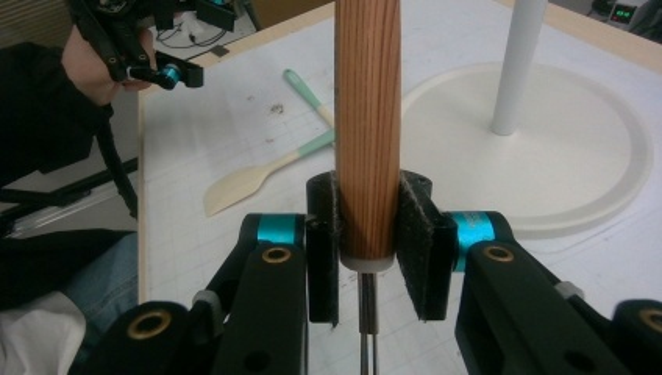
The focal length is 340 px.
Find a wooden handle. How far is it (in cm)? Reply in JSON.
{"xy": [366, 17], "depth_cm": 8.3}
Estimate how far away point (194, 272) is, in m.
0.28
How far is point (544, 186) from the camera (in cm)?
25.2
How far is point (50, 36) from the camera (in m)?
2.15
